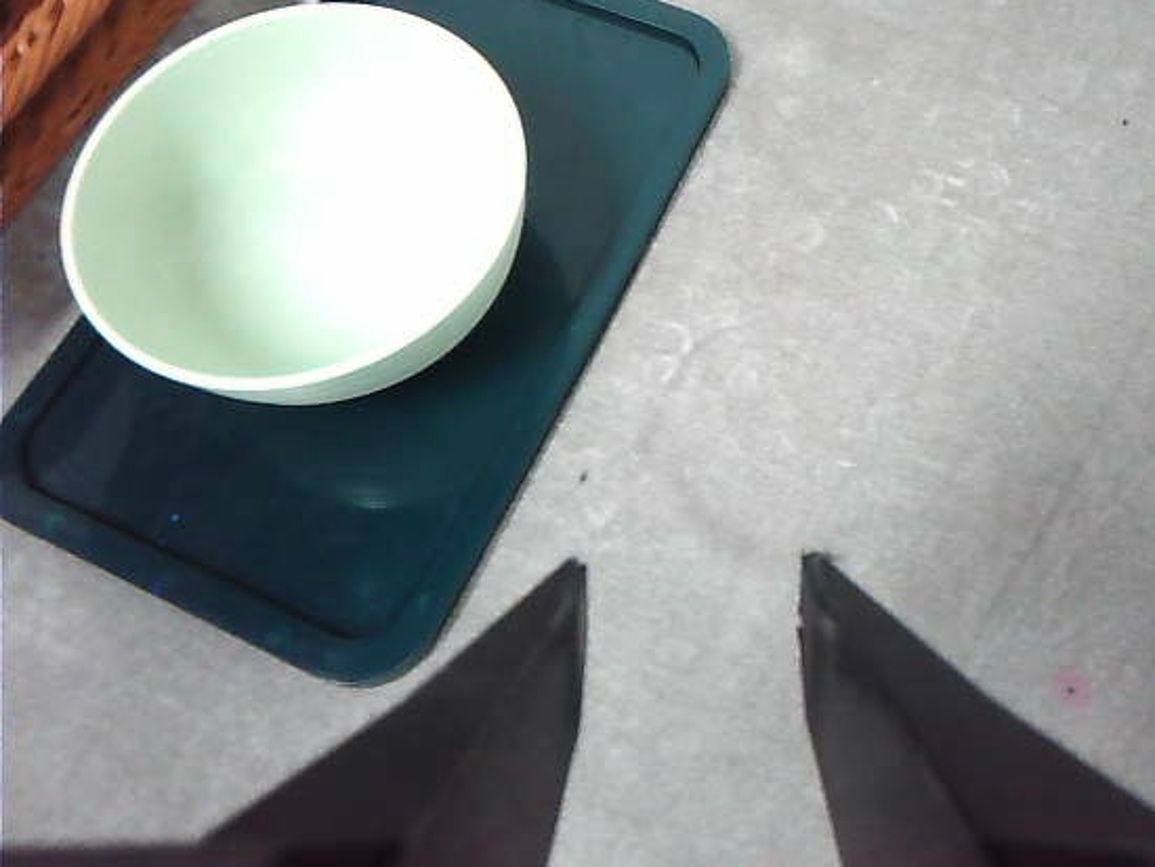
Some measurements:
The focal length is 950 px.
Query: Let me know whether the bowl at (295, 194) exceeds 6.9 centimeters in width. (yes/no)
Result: Yes
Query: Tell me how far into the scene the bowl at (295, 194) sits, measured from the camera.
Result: 331 millimeters
